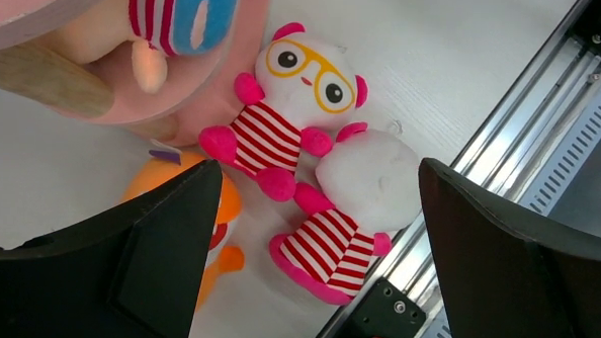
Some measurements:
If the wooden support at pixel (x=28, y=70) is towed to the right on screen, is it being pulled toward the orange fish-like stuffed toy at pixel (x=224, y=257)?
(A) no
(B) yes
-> (B)
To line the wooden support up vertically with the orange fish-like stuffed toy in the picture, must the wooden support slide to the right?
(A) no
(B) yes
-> (B)
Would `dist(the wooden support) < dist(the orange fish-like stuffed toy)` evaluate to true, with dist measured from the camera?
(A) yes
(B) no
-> (A)
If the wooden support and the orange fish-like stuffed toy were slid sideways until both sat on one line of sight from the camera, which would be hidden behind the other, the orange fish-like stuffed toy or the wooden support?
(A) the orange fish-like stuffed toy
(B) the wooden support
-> (A)
